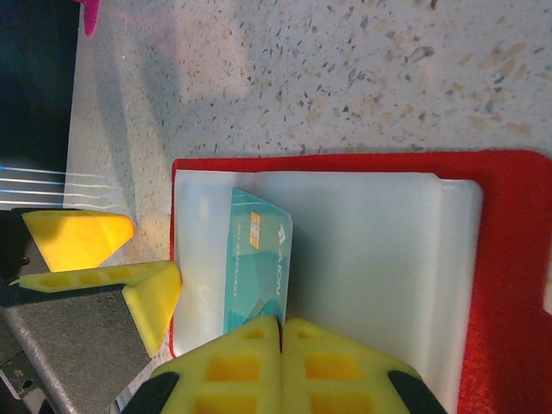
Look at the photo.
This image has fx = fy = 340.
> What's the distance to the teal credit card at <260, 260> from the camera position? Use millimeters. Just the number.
106
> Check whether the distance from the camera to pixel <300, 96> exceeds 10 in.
No
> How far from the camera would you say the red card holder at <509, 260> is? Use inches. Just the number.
2.5
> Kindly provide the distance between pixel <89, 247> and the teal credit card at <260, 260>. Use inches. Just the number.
6.6
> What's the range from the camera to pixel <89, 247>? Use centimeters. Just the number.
22.3
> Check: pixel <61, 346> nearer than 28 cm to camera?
Yes
